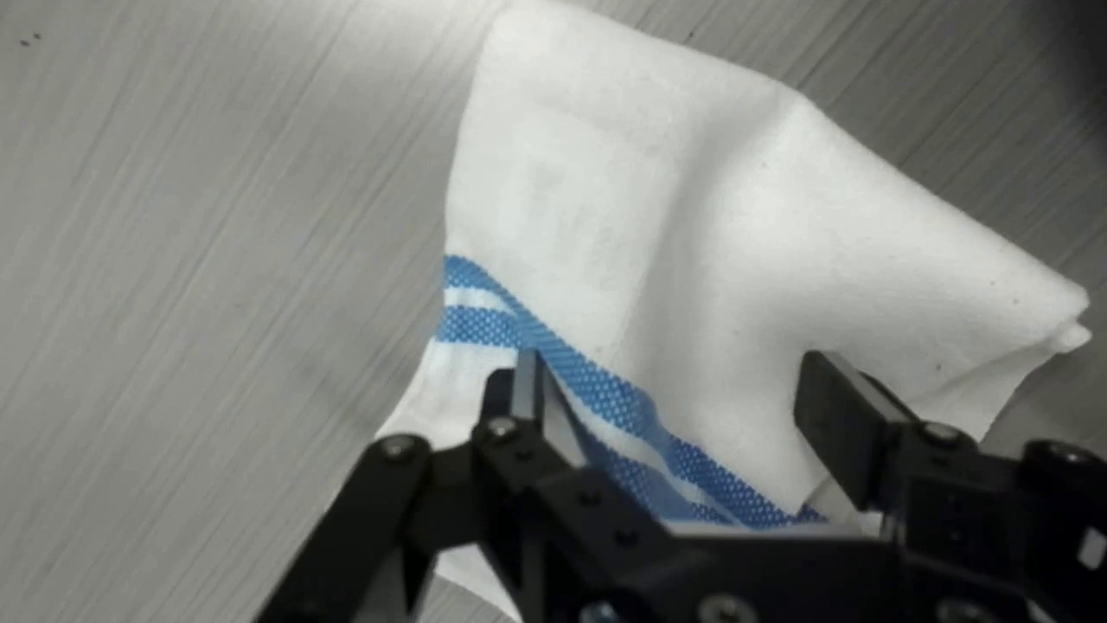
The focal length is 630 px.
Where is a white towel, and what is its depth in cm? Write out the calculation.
Position in the image: (689, 239)
Endpoints: (446, 210), (1018, 384)
Span in the image = sqrt((1018 - 446)^2 + (384 - 210)^2) = 598 px
True span: about 15.3 cm
Distance = focal length * true span / span in the image = 630 * 15.3 / 598 = 16.1 cm
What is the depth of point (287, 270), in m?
0.19
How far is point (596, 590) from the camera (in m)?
0.08
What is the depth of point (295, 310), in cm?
19.5
